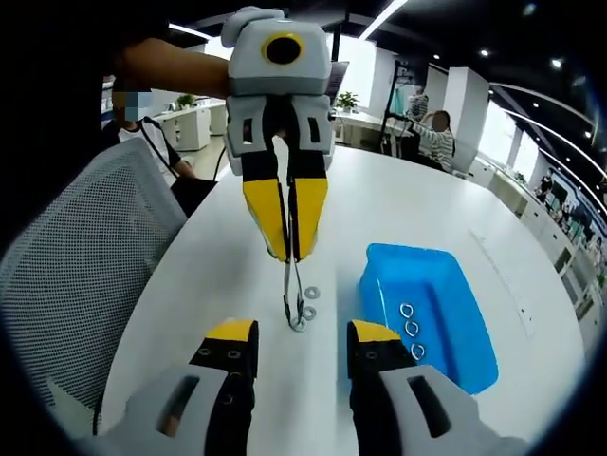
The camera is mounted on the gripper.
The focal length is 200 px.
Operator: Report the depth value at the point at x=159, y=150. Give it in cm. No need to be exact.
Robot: It's about 67 centimetres away.
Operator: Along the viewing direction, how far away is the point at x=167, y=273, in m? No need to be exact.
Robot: Its depth is about 0.20 metres.
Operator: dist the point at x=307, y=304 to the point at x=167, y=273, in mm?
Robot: Best guess: 170 millimetres.
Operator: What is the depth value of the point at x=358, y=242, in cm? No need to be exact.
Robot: The depth is 28 centimetres.
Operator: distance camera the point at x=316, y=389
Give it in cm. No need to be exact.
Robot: Roughly 13 centimetres.
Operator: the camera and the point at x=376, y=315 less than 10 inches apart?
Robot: yep
